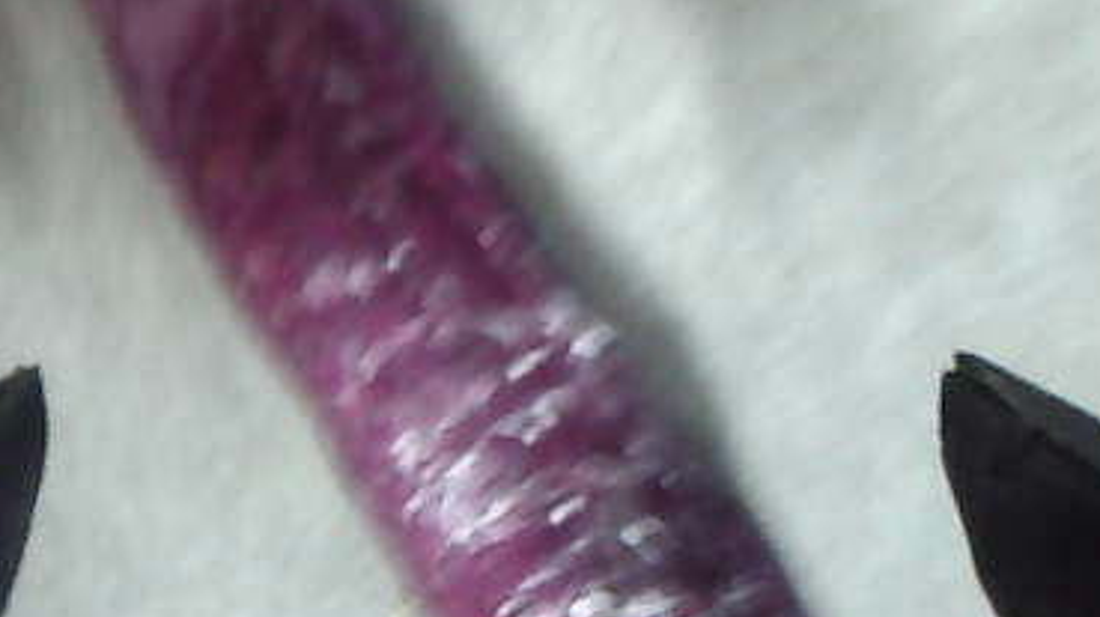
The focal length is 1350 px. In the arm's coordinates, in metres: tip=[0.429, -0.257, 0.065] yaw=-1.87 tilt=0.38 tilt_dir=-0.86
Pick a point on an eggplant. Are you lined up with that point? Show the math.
Eggplant: pixel (412, 314)
Going straight down, the gripper lands at: (462, 368)
Offset right in the picture ≈ -0.005 m
Offset up in the picture ≈ 0.006 m
Picture right, in the arm's axes = (cos(yaw), sin(yaw)) = (cos(-1.87), sin(-1.87)) = (-0.295, -0.956)
Picture up, in the arm's axes = (-sin(yaw), cos(yaw)) = (0.956, -0.295)
Move = offset right × picture right + offset up × picture up = -0.005 × (-0.295, -0.956) + 0.006 × (0.956, -0.295) = (0.007, 0.003) m
Goal = tip + move = (0.429, -0.257) + (0.007, 0.003) = (0.436, -0.254) m
Distance to move = √(0.007² + 0.003²) = 0.008 m
Lined up (within 0.02 m)? 0.008 < 0.02, so yes
